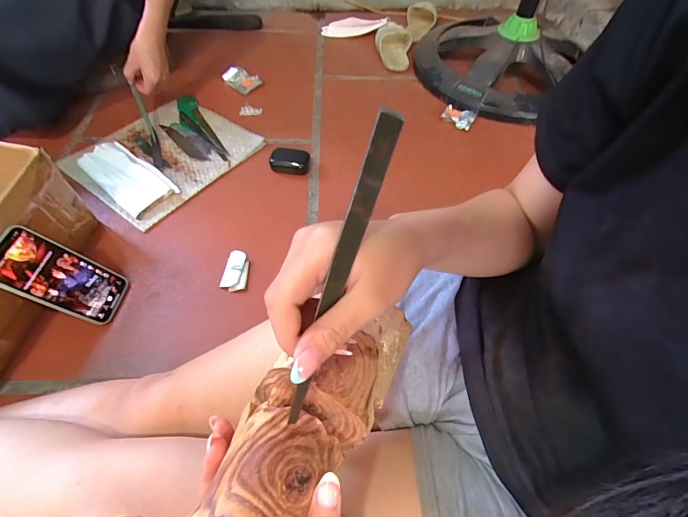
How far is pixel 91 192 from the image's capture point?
0.662 m

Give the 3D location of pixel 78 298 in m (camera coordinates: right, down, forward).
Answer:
(-0.373, 0.056, 0.493)

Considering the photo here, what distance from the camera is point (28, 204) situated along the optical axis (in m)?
0.482

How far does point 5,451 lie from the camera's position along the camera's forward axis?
11.68 inches

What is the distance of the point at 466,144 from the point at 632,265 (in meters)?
0.647

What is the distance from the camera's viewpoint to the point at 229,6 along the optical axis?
1131 millimetres

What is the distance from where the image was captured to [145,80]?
719 millimetres

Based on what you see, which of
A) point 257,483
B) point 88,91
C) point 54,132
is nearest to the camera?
point 257,483

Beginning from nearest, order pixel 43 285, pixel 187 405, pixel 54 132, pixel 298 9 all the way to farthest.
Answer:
1. pixel 187 405
2. pixel 43 285
3. pixel 54 132
4. pixel 298 9

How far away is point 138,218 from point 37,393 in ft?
0.986

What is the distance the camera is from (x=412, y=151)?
0.766 metres

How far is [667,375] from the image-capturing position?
0.194 m

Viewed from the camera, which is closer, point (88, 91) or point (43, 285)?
point (43, 285)

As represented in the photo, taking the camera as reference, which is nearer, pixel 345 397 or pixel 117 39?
pixel 345 397

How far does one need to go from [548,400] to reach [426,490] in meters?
0.121

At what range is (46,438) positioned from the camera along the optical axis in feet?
1.010

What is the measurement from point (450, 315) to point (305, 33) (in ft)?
3.509

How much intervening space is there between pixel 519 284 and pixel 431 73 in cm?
74.9

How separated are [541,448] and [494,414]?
3.9cm

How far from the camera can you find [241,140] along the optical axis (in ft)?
2.474

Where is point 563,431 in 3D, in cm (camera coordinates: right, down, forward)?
(16.0, 12.6, 25.5)

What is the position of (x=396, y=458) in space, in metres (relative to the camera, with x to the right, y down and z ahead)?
(0.046, 0.177, 0.310)
